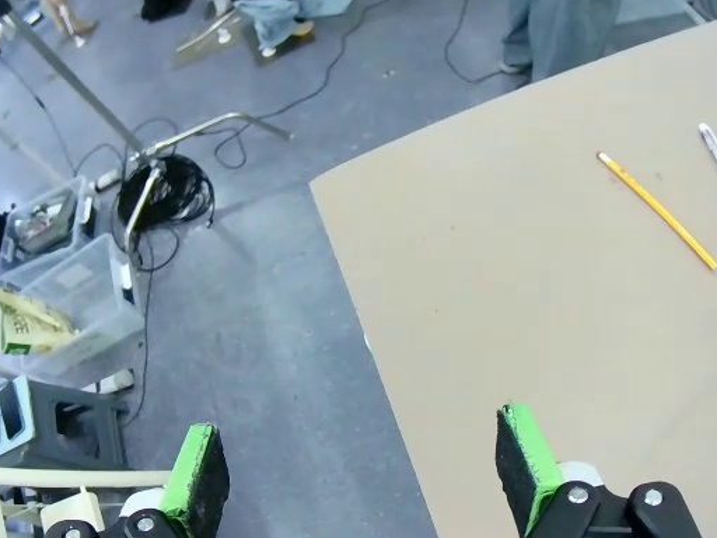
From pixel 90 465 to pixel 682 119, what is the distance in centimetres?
161.0

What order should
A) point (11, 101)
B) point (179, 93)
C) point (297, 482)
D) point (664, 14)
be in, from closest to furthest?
point (297, 482) → point (664, 14) → point (179, 93) → point (11, 101)

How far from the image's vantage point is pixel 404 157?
595mm

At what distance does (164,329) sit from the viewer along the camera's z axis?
1695 millimetres

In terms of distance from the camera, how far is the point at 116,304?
1.769 metres

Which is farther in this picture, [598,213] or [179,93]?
[179,93]

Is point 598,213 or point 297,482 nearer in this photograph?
point 598,213

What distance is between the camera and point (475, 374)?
47.2 centimetres

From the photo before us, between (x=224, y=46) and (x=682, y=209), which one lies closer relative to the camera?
(x=682, y=209)

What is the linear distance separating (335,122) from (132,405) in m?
1.267

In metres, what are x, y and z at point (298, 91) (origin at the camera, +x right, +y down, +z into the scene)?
(-0.237, -0.722, 1.972)

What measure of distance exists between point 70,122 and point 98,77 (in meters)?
0.318

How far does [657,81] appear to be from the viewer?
21.69 inches

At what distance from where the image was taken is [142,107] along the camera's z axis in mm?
2267

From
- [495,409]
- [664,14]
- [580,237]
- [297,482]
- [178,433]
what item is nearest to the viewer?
[495,409]

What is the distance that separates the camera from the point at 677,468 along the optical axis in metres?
0.380

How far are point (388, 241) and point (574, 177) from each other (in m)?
0.224

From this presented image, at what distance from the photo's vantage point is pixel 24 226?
1.965 m

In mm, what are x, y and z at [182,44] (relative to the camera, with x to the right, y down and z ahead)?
(-913, -1195, 2390)

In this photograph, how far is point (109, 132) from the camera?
2.290m

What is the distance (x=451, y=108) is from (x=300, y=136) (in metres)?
0.572

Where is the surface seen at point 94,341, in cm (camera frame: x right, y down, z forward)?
(-96.2, 25.8, 166.7)

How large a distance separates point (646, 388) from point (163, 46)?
9.073ft
